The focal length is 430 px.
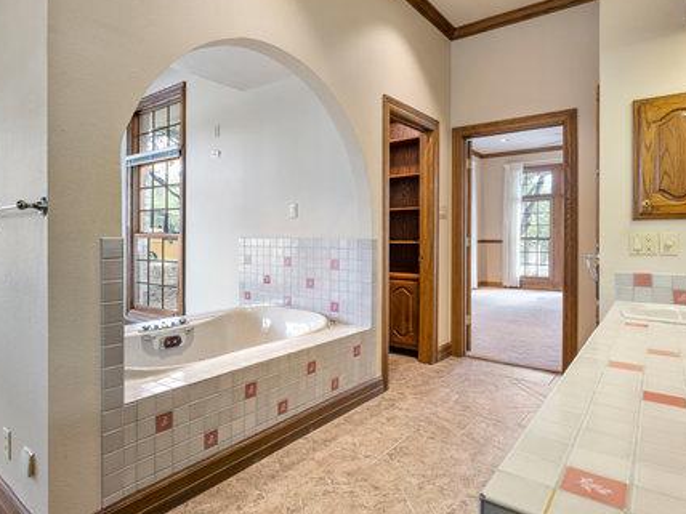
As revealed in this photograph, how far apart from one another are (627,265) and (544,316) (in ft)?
13.7

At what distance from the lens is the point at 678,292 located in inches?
89.1

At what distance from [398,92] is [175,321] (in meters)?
2.31

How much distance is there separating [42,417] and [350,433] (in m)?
1.60

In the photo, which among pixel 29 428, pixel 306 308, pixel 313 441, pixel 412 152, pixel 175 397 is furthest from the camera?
pixel 412 152

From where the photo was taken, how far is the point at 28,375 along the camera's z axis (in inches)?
59.1

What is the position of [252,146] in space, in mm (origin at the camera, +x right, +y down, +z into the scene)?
(-849, -1023, 3865)

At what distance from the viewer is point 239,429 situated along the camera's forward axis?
2080mm

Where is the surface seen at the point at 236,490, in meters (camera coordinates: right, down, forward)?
(-0.48, 1.03, 1.91)

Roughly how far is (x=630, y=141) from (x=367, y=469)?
2154 mm

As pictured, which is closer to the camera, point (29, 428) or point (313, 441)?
point (29, 428)

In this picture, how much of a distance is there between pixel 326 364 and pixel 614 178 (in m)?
1.90

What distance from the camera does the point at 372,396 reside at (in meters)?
3.03

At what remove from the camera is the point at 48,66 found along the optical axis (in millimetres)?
1356

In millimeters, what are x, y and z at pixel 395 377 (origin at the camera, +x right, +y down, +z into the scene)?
(400, 961, 3538)

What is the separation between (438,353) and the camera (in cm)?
395

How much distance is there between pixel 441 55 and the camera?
3884 millimetres

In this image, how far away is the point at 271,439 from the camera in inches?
87.7

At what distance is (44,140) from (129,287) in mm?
4224

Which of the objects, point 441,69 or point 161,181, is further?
point 161,181

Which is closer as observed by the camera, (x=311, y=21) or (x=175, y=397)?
(x=175, y=397)

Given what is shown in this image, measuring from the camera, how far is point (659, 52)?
2.27 m

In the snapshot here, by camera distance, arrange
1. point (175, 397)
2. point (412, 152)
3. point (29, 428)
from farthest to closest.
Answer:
point (412, 152), point (175, 397), point (29, 428)
